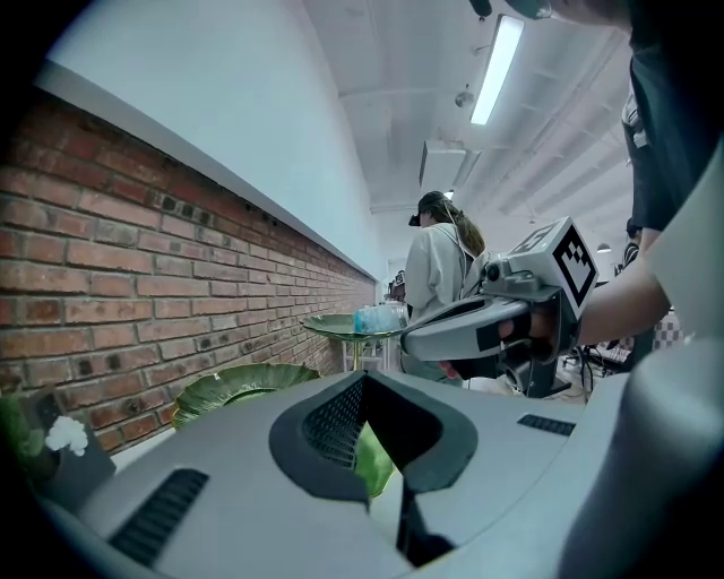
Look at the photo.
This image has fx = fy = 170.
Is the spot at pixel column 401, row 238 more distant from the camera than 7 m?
No
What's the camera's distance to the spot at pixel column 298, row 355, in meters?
0.970
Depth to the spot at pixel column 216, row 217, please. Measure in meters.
0.463
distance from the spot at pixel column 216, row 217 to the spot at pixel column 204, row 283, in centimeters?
23.4
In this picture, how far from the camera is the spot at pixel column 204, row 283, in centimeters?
43.3
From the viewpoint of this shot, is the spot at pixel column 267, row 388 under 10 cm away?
No
